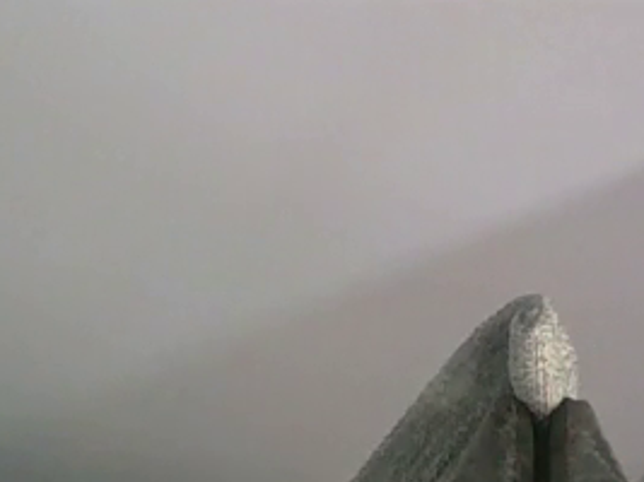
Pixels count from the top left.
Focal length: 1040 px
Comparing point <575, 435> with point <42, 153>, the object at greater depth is point <42, 153>.
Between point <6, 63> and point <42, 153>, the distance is 7 cm.
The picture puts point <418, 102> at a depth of 81 cm.
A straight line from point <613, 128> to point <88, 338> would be 46 cm long.
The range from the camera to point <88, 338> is 84 cm.
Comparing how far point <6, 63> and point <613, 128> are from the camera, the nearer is point <6, 63>.
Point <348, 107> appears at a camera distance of 80 cm.
